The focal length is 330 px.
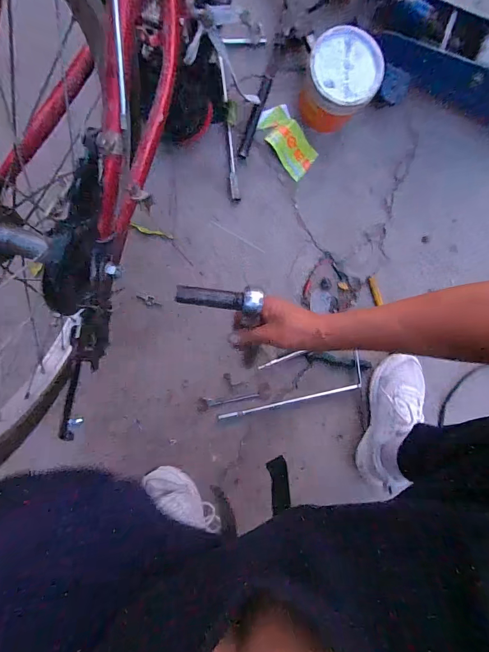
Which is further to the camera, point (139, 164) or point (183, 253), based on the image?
point (183, 253)

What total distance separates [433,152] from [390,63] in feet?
0.623

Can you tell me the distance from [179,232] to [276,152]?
9.36 inches

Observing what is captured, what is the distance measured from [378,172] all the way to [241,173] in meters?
0.274

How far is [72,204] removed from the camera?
0.844ft

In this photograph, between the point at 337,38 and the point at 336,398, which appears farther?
the point at 336,398

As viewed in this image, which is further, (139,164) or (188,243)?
(188,243)

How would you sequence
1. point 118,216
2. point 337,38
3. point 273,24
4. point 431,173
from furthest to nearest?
point 431,173 > point 273,24 > point 337,38 > point 118,216

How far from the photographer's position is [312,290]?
666mm

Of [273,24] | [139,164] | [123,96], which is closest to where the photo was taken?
[123,96]

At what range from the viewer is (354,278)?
0.666 meters

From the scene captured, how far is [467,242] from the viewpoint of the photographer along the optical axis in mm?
694

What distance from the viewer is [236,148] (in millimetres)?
612

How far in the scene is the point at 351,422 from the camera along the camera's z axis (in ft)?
2.207

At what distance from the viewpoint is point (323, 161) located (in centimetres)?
64.4

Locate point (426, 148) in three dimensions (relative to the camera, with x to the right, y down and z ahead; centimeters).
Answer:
(36.2, -35.2, 65.5)

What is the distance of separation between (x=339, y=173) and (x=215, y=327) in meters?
0.391

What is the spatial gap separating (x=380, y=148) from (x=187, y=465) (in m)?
0.740

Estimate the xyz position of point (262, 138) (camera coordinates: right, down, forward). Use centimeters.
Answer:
(3.3, -35.4, 62.0)

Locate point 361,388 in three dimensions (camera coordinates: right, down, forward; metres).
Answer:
(0.239, 0.127, 0.669)

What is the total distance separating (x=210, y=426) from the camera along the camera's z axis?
66.5cm

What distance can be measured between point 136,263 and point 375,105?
0.532 meters

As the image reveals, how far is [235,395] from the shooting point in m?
0.638
